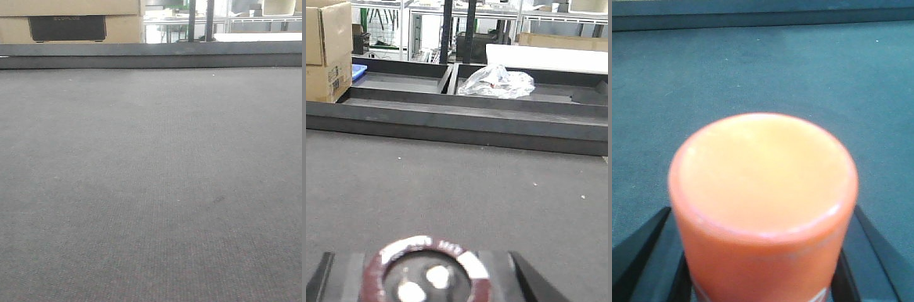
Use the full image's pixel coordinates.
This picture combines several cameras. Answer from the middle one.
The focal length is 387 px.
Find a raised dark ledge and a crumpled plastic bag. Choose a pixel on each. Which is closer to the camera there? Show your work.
Raised dark ledge: at (405, 117), depth: about 97.3 cm
Crumpled plastic bag: at (494, 81), depth: about 162.0 cm
Depths: 97.3 < 162.0
Closer: raised dark ledge
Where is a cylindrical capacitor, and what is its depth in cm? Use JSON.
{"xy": [426, 291], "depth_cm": 8.7}
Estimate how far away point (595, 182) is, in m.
0.832
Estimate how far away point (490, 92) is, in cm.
156.3
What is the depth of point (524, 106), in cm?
120.4
